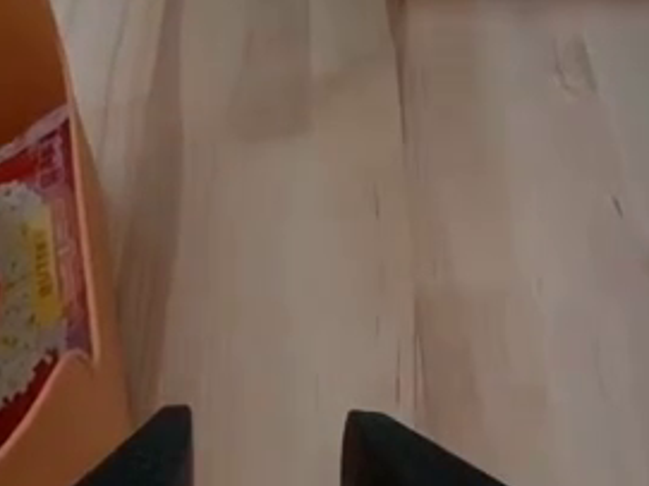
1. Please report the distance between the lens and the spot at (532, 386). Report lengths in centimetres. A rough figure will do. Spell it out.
Thirty-one centimetres.
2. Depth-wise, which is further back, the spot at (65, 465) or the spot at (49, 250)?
The spot at (49, 250).
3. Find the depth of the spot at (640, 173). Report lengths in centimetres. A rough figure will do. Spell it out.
Thirty-seven centimetres.
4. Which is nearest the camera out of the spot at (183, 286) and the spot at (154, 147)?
The spot at (183, 286).
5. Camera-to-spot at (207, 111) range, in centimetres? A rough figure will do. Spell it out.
Forty-three centimetres.
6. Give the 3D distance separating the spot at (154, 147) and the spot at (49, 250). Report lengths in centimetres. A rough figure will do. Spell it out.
Twelve centimetres.
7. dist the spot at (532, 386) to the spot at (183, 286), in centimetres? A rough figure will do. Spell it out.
Sixteen centimetres.
